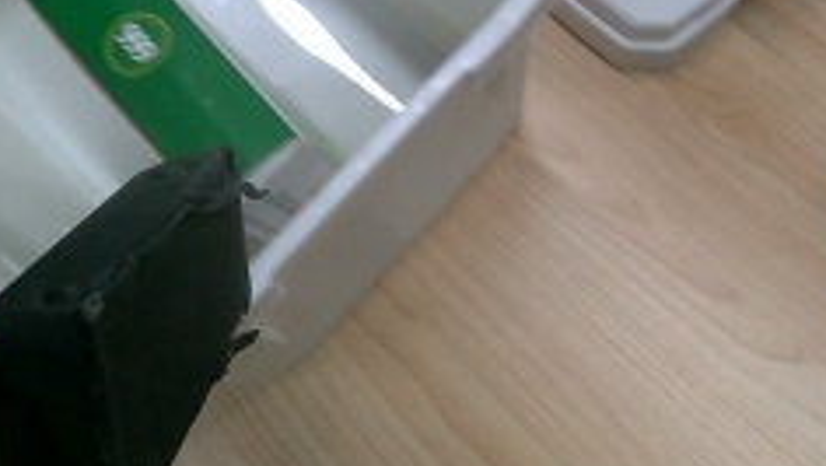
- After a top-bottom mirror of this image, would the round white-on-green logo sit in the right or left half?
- left
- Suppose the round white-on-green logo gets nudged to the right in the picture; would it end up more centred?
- yes
